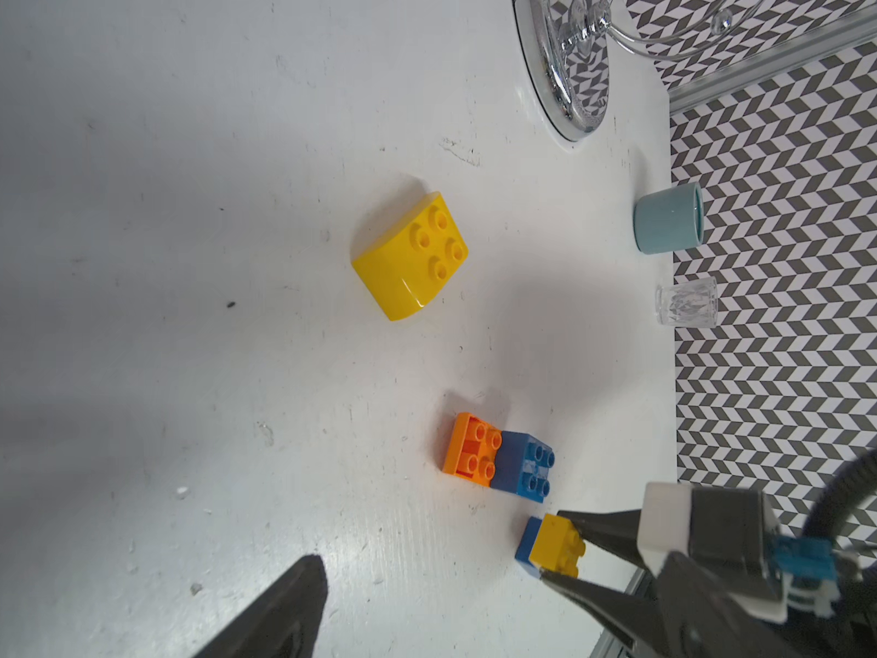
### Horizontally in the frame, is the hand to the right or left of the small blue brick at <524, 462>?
left

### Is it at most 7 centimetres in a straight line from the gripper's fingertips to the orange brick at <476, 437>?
nope

